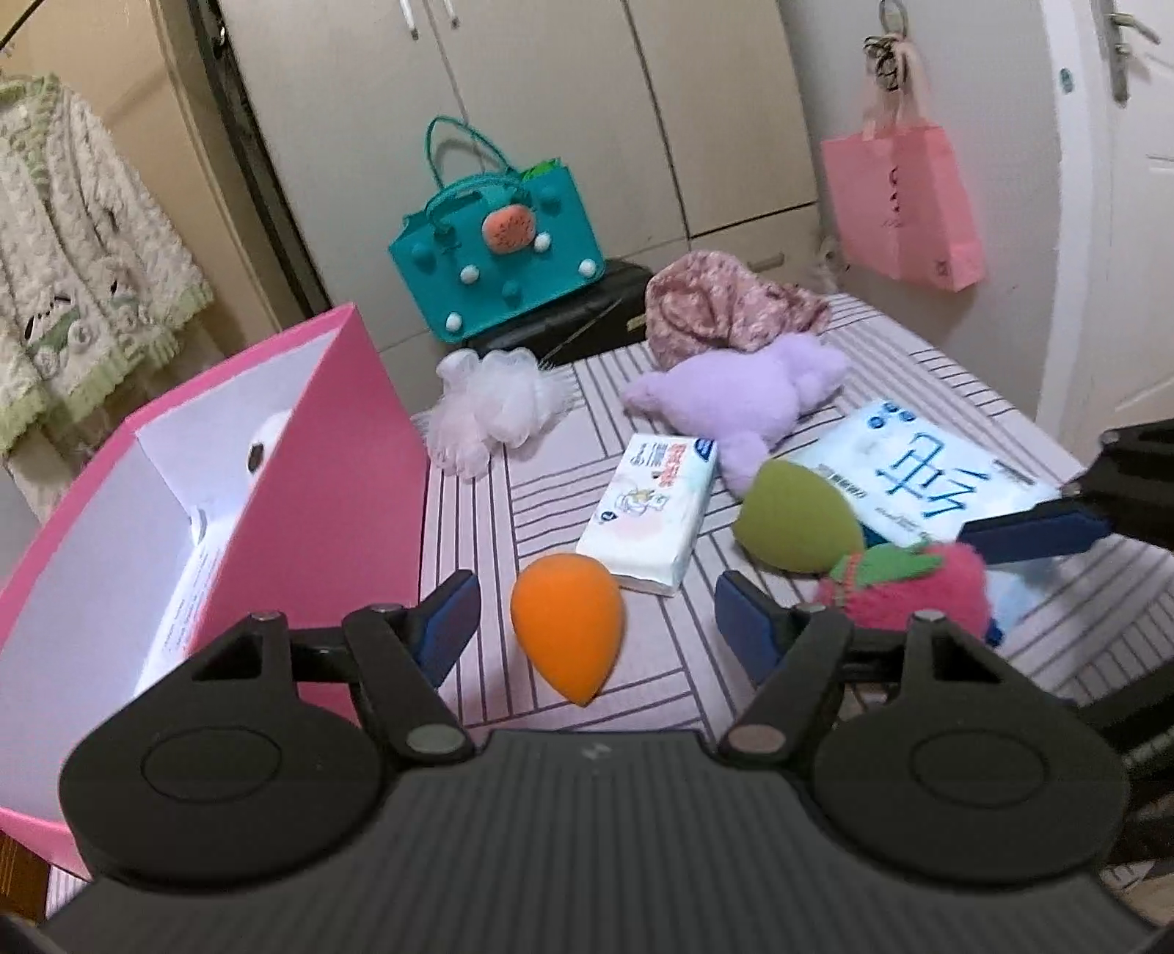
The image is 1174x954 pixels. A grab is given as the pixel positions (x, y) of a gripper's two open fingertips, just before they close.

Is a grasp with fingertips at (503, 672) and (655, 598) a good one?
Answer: Yes

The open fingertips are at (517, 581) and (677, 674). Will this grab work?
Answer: Yes

